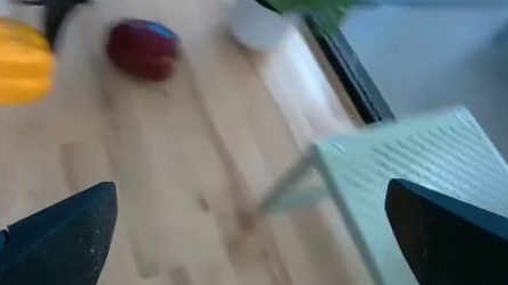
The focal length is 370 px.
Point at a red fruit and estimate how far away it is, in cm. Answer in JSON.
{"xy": [143, 50], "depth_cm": 41.1}
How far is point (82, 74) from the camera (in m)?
0.428
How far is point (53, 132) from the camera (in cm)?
38.3
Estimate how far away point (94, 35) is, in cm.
46.0
